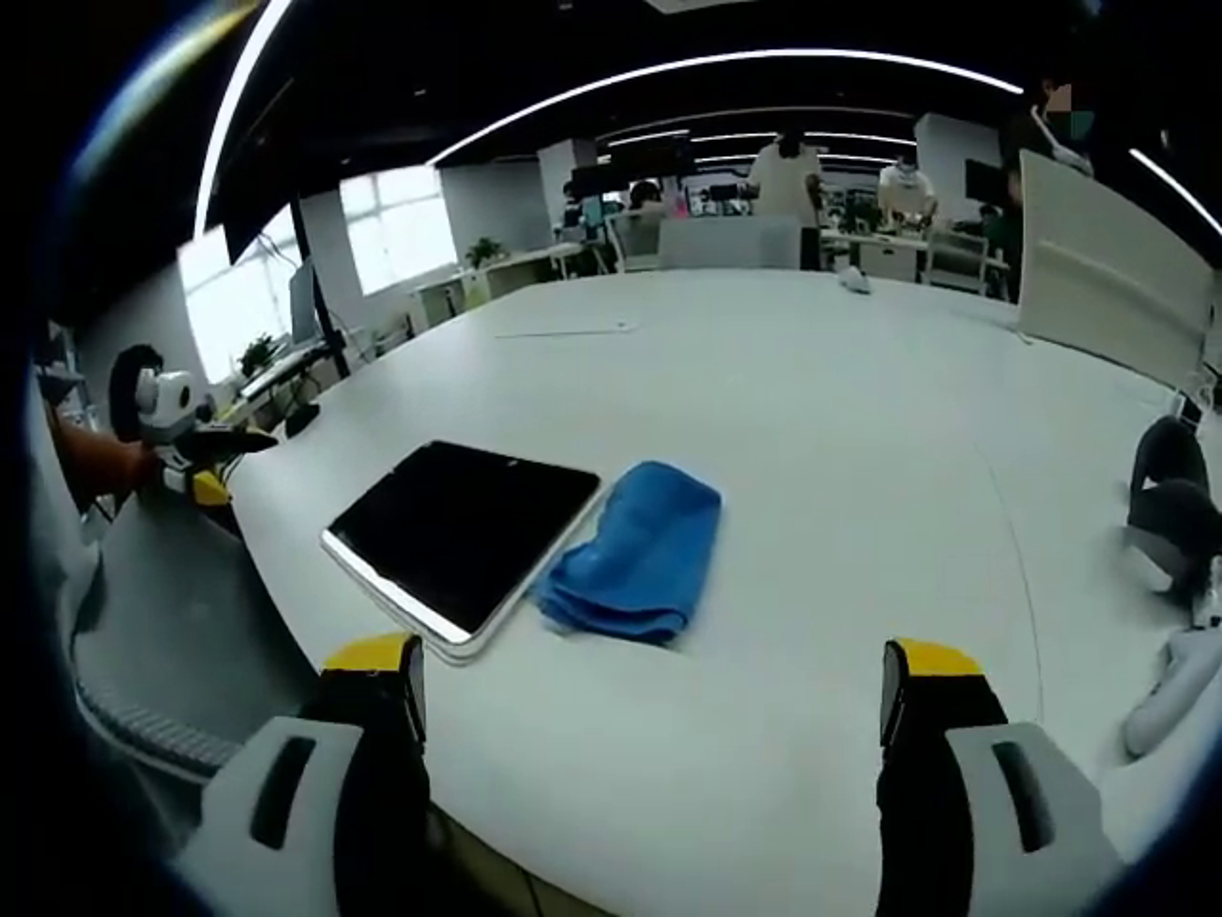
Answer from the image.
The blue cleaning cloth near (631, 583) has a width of 6.3 centimeters.
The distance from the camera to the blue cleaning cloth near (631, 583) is 19.1 centimeters.
